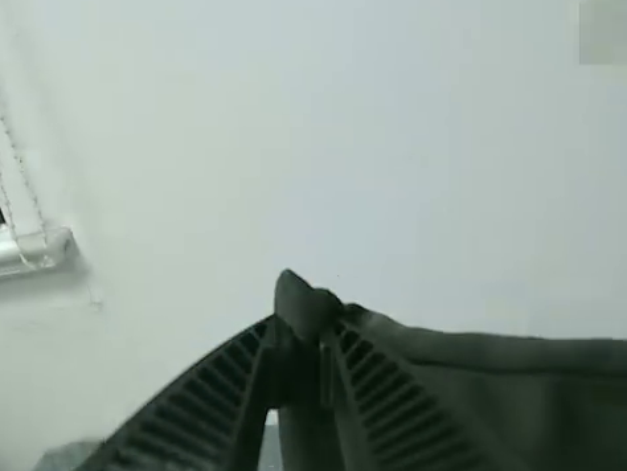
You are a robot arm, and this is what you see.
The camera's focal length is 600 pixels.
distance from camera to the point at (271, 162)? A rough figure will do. The point at (271, 162) sits about 23 in away.
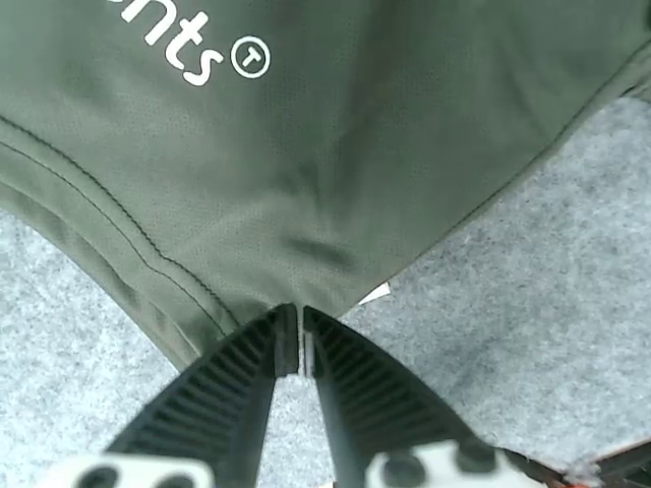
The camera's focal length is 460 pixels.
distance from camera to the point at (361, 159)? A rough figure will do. The point at (361, 159) sits about 6 in away.
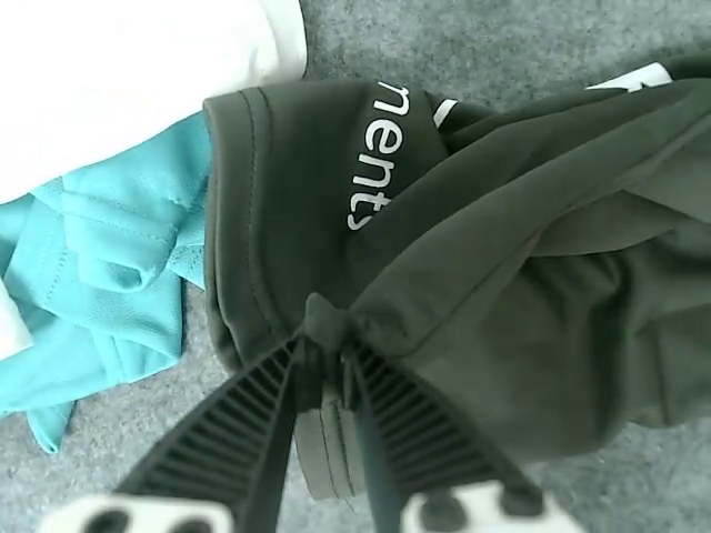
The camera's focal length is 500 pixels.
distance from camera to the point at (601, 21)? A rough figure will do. The point at (601, 21) sits about 8 in away.
